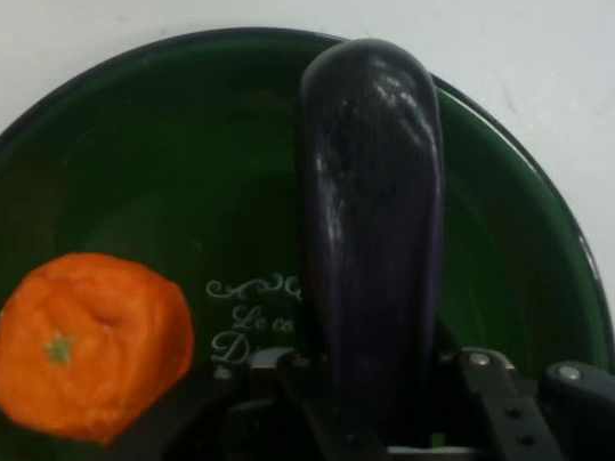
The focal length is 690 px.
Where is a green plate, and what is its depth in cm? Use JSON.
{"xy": [113, 148], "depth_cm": 25.0}
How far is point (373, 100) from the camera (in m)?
0.15
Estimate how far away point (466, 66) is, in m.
0.27
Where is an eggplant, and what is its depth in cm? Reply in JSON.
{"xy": [374, 216], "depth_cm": 14.8}
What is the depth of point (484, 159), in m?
0.25
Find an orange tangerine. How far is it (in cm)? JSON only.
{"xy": [91, 344], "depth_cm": 20.4}
